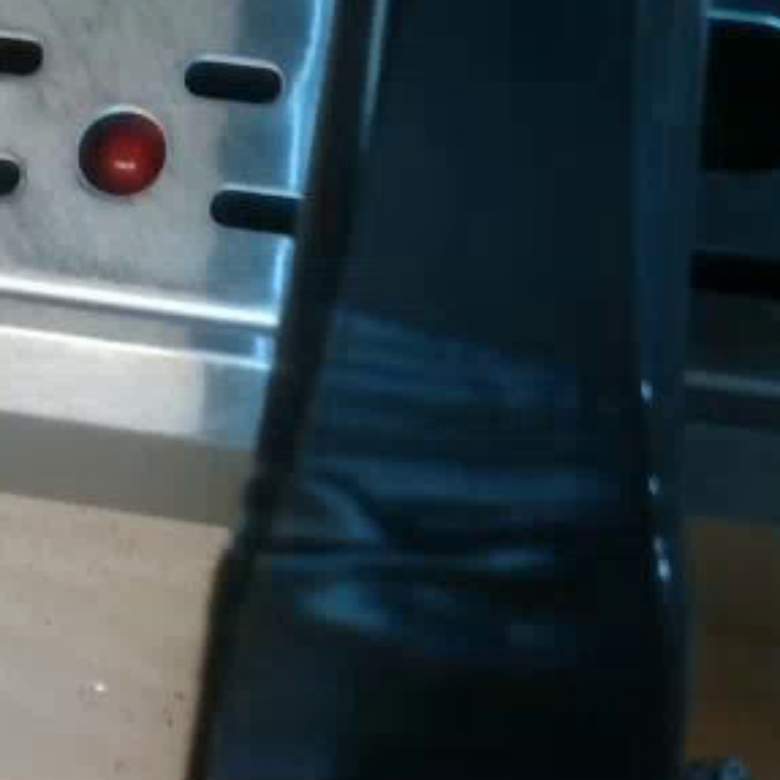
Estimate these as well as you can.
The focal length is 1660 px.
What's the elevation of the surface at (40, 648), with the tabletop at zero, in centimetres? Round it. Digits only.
0
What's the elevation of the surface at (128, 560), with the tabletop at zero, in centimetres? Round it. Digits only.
0
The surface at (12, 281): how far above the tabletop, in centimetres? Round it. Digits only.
6
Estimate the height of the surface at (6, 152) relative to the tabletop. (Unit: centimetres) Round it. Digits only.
6
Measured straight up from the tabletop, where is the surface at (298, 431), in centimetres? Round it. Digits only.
16
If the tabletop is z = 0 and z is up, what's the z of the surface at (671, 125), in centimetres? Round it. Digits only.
16
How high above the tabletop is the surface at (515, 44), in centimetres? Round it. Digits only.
16
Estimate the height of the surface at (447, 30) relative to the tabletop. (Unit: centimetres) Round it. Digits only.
16
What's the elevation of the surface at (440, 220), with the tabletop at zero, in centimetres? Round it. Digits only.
16
